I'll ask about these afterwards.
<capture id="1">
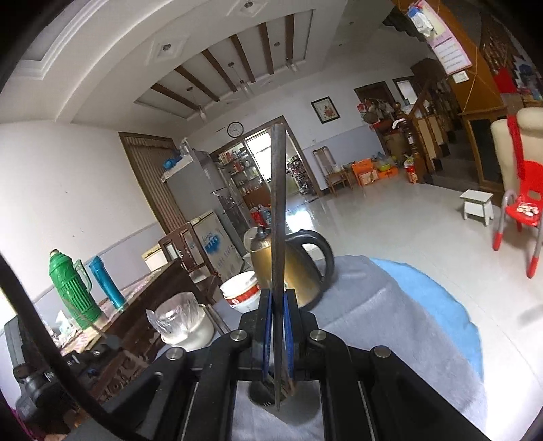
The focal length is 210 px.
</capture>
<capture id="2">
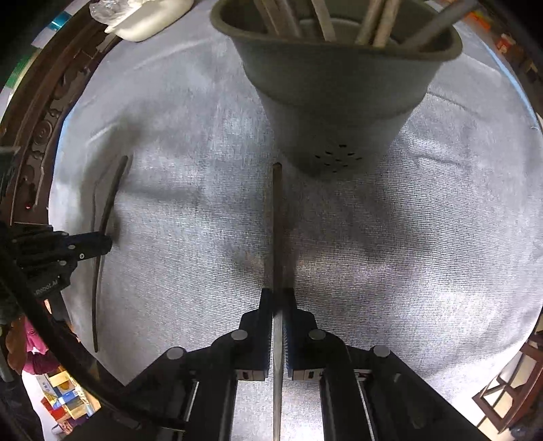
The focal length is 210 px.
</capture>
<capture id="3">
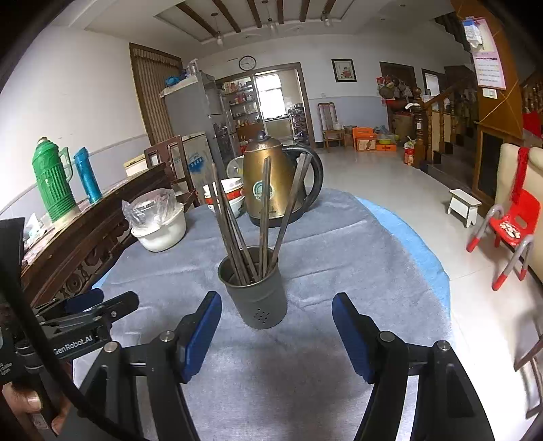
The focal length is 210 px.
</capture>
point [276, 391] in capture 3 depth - 21cm
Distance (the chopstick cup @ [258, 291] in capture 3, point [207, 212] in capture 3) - 53cm
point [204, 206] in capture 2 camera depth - 14cm
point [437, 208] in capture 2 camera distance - 11cm
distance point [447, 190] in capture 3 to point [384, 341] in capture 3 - 263cm
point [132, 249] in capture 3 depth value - 59cm
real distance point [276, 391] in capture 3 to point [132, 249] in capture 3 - 64cm
